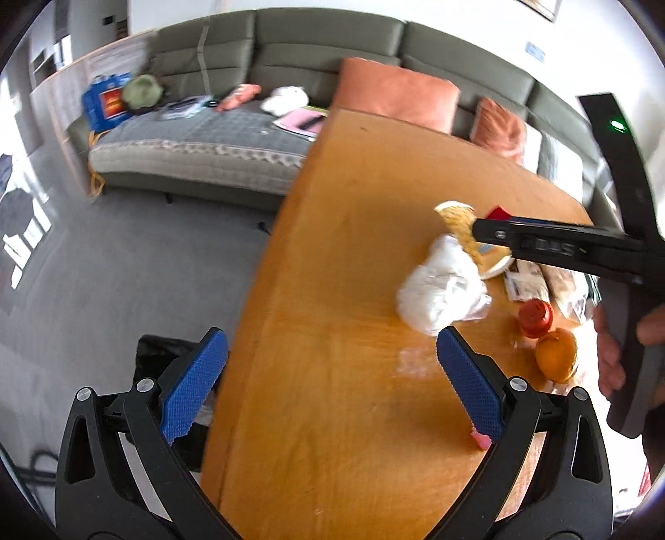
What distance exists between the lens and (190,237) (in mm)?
1057

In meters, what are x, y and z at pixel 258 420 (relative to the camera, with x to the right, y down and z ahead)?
(-0.053, 0.109, 0.152)

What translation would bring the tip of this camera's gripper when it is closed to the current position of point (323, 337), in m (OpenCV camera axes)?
(-0.008, 0.022, 0.065)

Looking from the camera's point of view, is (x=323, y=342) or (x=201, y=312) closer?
(x=323, y=342)

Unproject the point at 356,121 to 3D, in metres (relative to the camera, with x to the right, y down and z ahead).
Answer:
(0.043, -0.269, 0.428)

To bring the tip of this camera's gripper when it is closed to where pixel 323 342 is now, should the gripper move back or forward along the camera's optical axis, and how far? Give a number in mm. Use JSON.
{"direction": "forward", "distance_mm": 63}

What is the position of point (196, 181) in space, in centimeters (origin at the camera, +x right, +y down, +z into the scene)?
(-54.7, -33.4, 88.1)

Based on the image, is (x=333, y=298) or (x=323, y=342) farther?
(x=333, y=298)

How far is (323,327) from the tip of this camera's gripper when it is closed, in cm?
7.3

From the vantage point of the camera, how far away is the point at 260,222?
115.5 centimetres

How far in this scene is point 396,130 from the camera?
43.4 centimetres

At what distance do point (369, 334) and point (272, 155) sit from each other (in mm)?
742

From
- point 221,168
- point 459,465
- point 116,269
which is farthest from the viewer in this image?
point 116,269

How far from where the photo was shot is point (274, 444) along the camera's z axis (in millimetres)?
143

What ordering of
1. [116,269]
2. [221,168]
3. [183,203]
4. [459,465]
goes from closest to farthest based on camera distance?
[459,465] → [221,168] → [116,269] → [183,203]

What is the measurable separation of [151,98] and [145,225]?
0.730 m

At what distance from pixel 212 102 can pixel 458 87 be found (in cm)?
123.5

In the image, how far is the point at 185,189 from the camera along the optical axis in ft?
3.129

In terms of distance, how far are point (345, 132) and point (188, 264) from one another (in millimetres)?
902

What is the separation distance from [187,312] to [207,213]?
52.9cm

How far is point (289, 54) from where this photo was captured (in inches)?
36.96

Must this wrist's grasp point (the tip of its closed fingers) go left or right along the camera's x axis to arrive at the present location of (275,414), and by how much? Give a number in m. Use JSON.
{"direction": "left", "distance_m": 0.041}

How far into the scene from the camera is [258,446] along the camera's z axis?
0.459 feet

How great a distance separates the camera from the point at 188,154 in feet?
2.560

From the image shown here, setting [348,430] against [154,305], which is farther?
[154,305]

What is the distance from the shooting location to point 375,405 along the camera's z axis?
0.557 ft

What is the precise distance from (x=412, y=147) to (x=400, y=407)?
401 millimetres
